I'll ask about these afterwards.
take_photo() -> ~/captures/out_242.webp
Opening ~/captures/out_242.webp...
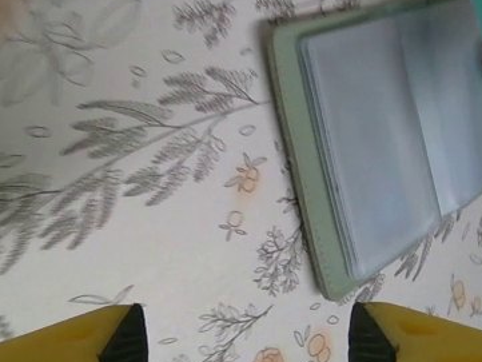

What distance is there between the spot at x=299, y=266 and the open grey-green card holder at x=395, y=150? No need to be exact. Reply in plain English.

The straight-line distance between the spot at x=299, y=266 and the open grey-green card holder at x=395, y=150 is 0.06 m.

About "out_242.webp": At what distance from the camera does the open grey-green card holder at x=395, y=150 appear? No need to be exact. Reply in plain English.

The image puts the open grey-green card holder at x=395, y=150 at a depth of 0.21 m.

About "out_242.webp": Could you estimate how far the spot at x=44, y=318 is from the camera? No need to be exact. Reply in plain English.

The spot at x=44, y=318 is at a depth of 0.14 m.

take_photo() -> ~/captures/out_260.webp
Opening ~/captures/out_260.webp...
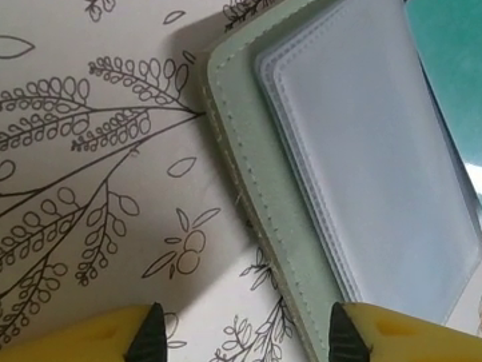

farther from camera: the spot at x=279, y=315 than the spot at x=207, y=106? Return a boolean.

True

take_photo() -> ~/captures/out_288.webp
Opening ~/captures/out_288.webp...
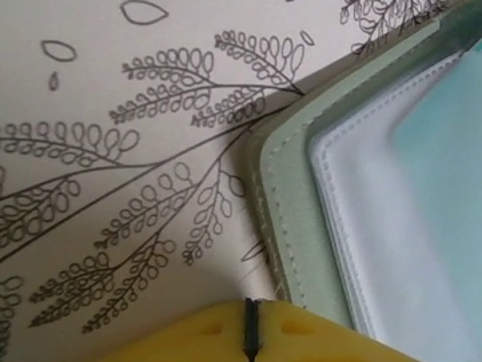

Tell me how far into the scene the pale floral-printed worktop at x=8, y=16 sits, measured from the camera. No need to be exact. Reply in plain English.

Along the camera's viewing axis, the pale floral-printed worktop at x=8, y=16 is 0.06 m out.

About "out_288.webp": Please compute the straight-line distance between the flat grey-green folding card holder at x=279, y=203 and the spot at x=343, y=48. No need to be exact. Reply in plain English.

The distance separating the flat grey-green folding card holder at x=279, y=203 and the spot at x=343, y=48 is roughly 0.03 m.

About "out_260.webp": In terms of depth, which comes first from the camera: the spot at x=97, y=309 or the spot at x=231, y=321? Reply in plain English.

In the comparison between the spot at x=97, y=309 and the spot at x=231, y=321, the closer to the camera is the spot at x=97, y=309.

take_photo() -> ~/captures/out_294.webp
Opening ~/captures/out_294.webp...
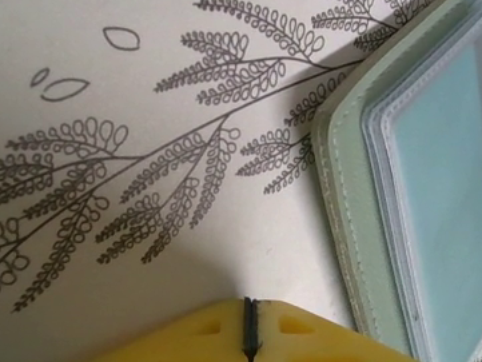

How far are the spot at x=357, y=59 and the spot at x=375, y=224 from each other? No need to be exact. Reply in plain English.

distance from the spot at x=357, y=59 to the spot at x=375, y=224 is roughly 0.03 m

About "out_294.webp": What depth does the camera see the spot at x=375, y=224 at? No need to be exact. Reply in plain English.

From the lens, the spot at x=375, y=224 is about 0.11 m away.

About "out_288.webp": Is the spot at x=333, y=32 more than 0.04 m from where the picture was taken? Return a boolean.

True

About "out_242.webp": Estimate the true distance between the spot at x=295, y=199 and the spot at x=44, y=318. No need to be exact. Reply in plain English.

The vector from the spot at x=295, y=199 to the spot at x=44, y=318 has a length of 0.10 m.

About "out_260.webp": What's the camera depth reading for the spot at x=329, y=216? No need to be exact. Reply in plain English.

The distance between the lens and the spot at x=329, y=216 is 0.11 m.

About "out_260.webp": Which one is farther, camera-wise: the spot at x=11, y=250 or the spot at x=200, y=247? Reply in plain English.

Of the pair the spot at x=11, y=250 and the spot at x=200, y=247, the one farther out is the spot at x=200, y=247.

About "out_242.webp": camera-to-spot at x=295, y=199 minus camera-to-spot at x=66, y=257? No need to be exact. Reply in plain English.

The camera's distance to the spot at x=295, y=199 is greater than its distance to the spot at x=66, y=257 by 0.05 m.

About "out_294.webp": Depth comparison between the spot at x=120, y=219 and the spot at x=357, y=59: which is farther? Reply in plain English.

Looking at the spot at x=120, y=219 and the spot at x=357, y=59, the one further back is the spot at x=357, y=59.

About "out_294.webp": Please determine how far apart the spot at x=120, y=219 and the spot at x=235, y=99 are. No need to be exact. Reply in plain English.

A string stretched from the spot at x=120, y=219 to the spot at x=235, y=99 would measure 0.03 m.

